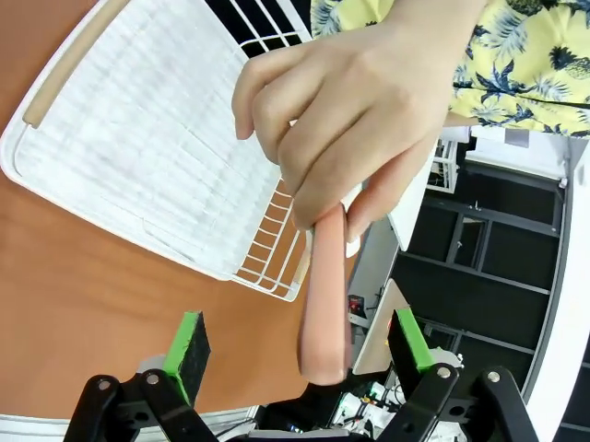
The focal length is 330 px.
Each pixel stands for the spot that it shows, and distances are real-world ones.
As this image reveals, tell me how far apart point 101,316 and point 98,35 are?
33.0cm

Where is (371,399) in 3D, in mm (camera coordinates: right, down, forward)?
(590, 1338, 2303)

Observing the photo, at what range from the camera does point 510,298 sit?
162.37 inches

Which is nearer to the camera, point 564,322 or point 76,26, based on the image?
point 76,26

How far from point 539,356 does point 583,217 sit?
6.979ft

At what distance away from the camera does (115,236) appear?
366 millimetres

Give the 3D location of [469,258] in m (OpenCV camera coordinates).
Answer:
(2.673, 0.490, 4.619)

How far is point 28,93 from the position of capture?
230mm

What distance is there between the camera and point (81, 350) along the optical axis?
342 millimetres

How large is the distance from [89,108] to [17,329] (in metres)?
0.258

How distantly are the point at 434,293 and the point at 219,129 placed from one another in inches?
194.95

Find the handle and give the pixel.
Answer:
[322, 304]

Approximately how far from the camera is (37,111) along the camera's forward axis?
0.154 m

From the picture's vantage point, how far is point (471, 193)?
4859mm

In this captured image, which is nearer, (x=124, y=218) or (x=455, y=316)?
(x=124, y=218)

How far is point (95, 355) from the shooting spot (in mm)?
361

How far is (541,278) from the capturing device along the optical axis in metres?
3.952

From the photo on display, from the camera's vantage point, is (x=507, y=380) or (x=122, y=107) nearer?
(x=507, y=380)
